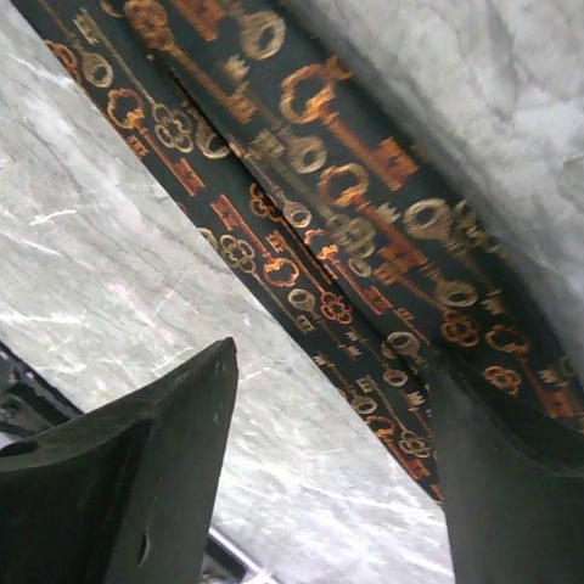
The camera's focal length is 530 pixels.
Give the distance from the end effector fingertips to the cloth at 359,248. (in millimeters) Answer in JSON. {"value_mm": 36}
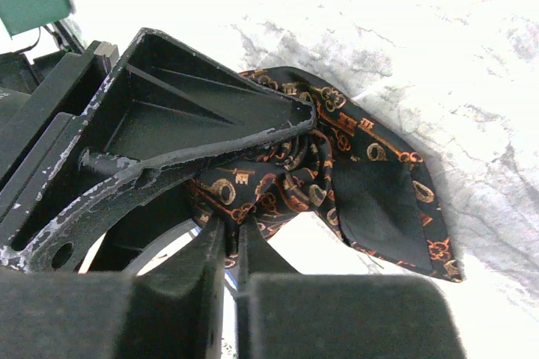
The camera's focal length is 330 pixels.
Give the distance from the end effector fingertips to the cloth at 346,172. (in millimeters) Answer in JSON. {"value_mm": 54}
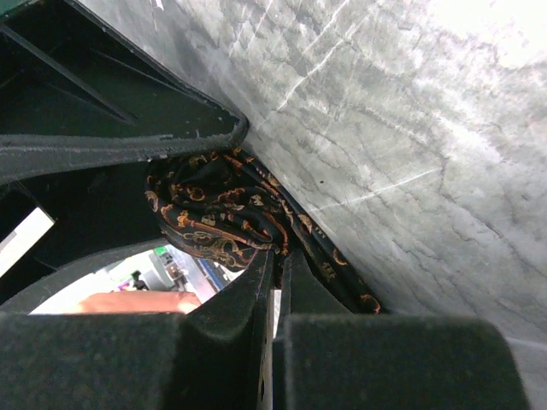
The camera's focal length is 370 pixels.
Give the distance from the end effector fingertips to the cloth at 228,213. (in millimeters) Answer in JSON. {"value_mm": 26}
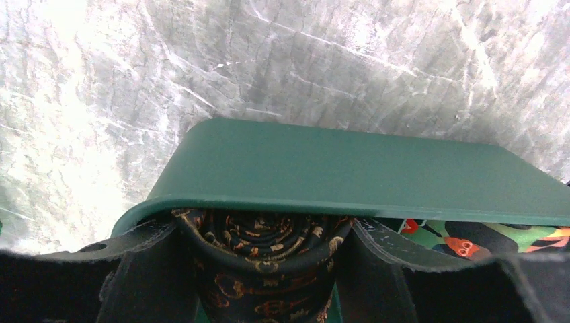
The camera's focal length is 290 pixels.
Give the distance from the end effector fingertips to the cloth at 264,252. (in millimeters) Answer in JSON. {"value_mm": 52}
